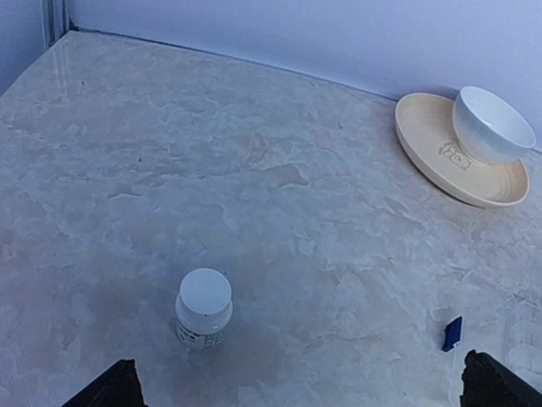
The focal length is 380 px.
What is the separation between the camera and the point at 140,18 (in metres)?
0.476

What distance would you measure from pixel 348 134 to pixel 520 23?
31.0 cm

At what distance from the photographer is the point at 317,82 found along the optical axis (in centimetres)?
48.1

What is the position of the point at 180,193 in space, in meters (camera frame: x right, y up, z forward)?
(-0.076, 0.008, 0.315)

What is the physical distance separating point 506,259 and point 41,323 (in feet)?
1.403

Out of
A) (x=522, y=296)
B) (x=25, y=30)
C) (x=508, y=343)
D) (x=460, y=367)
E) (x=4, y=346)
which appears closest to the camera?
(x=4, y=346)

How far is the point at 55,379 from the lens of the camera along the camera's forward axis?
0.197 meters

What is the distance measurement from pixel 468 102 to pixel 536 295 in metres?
0.258

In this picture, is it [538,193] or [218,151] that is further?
[538,193]

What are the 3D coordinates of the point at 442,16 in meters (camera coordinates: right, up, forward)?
(0.225, 0.248, 0.428)

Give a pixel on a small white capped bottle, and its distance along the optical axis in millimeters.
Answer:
[205, 307], 195 millimeters

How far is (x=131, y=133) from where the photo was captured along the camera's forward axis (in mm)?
349

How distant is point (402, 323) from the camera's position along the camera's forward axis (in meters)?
0.279

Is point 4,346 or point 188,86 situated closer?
point 4,346

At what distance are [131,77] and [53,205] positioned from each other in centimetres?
19.8

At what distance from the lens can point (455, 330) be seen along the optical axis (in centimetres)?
26.5

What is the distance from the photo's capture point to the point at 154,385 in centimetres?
21.3

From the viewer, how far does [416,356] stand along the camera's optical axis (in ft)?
0.858
